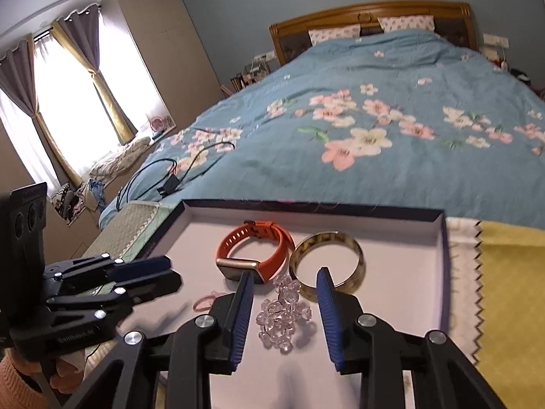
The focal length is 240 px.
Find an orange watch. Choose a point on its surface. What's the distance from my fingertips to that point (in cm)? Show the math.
Where the fingertips would meet: at (284, 284), depth ≈ 12.9 cm
Orange watch: at (232, 267), depth ≈ 19.5 cm
Forward = object depth - fingertip depth = 19.5 - 12.9 = 6.6 cm
Right of the fingertips ≈ -4.3 cm
Down from the fingertips ≈ 0.5 cm
Distance = √(forward² + right² + down²) = √(6.6² + (-4.3)² + 0.5²) = 7.9 cm
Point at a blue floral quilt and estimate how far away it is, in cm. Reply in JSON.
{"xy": [401, 117], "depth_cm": 50.6}
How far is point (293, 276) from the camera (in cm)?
19.2
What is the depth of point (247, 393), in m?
0.135
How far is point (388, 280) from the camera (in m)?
0.167
